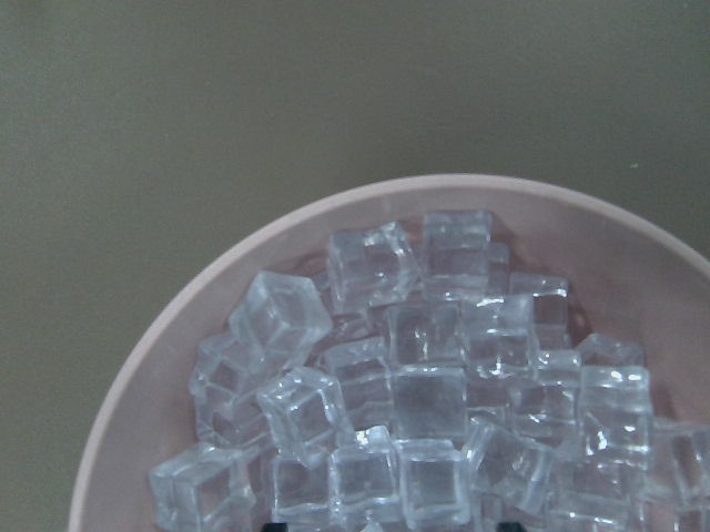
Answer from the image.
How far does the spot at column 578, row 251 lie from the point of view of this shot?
15.5 centimetres, roughly.
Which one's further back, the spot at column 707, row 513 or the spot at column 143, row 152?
The farther one is the spot at column 143, row 152.
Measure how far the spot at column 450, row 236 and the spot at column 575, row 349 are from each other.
I get 6.8 centimetres.
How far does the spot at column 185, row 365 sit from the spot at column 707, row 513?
Estimated: 16.9 centimetres.
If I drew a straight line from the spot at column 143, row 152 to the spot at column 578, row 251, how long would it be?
Roughly 18.9 centimetres in a straight line.
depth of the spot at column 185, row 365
About 15.6 centimetres.
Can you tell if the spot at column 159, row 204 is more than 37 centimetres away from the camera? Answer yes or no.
no
